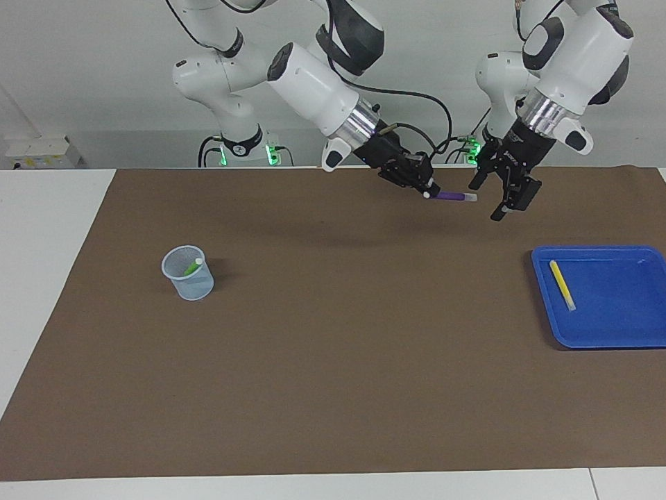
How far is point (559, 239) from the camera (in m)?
1.100
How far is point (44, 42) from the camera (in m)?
1.533
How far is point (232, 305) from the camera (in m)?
0.978
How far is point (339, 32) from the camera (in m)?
0.666
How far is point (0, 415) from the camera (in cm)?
82.6
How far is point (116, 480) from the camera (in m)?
0.769
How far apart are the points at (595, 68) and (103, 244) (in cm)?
112.5
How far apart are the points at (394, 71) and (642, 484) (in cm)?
151.9
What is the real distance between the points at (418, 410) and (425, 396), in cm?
3.1
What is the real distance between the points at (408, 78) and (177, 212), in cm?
106.3
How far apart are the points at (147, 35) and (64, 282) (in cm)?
100.5
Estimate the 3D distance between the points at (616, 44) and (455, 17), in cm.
109.7
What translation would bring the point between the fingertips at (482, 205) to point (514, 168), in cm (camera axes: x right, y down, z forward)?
3.5, -5.4, -7.6
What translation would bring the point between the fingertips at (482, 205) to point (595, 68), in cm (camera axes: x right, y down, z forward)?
11.2, -17.4, -19.4
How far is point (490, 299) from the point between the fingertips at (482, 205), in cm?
29.1
